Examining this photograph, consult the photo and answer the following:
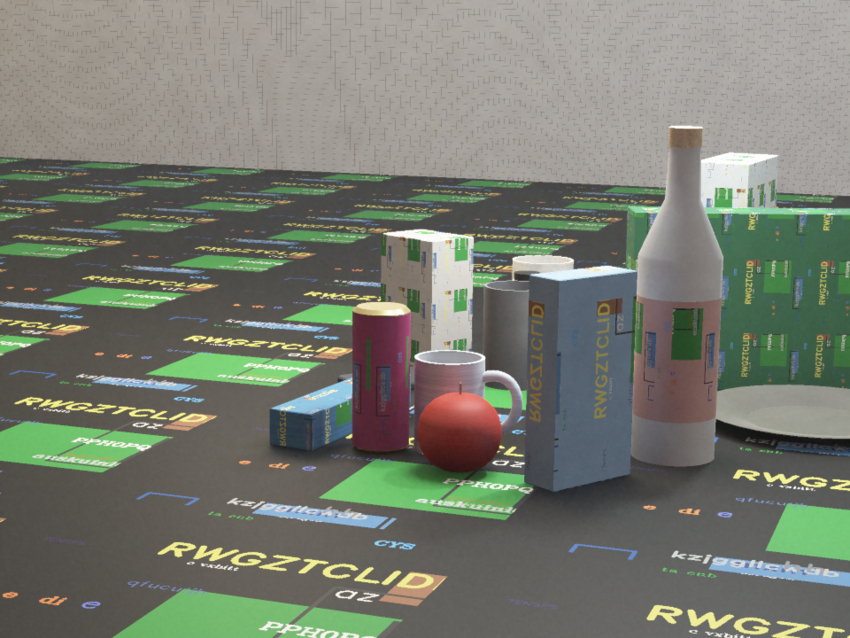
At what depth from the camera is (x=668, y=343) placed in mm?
1436

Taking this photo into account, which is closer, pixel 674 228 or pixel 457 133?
pixel 674 228

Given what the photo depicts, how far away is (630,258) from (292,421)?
46.0 centimetres

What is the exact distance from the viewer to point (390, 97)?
4.179 metres

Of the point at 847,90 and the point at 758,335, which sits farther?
the point at 847,90

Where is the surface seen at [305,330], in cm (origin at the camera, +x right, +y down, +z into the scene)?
(-15.4, 1.5, 206.9)

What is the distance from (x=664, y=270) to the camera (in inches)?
56.19

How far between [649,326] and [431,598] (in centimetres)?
42.9

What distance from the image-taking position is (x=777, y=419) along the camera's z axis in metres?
1.616

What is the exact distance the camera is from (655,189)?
12.904 feet

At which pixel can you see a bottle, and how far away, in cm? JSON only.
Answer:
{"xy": [677, 320], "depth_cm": 143.0}

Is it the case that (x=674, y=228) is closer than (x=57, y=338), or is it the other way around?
(x=674, y=228)

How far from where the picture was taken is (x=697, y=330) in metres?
1.434

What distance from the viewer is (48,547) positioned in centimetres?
120.9

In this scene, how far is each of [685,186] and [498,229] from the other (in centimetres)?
168.4

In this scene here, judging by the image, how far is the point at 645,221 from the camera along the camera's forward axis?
1.726 metres

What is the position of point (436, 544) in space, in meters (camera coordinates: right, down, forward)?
(0.008, 0.171, 1.227)

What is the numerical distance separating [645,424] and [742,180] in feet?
1.444
